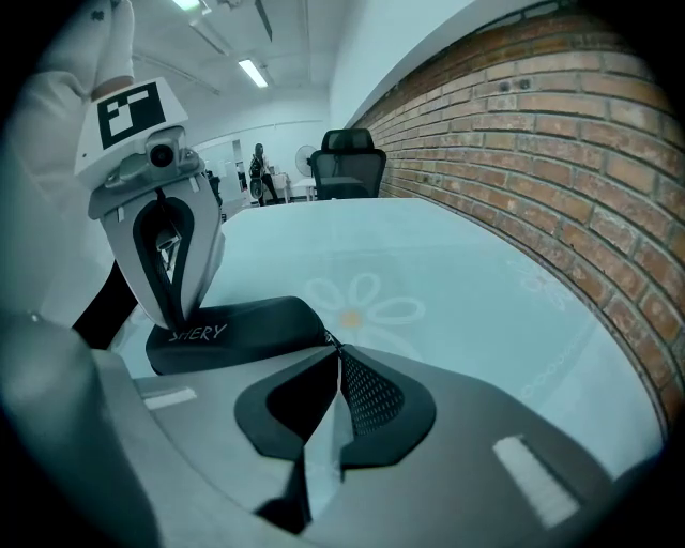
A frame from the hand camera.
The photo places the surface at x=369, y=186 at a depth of 1.039 metres.
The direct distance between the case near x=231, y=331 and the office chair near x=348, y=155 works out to 1.185 metres.
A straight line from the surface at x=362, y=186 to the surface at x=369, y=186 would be 0.052 metres long.
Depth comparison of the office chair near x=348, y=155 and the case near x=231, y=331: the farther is the office chair.
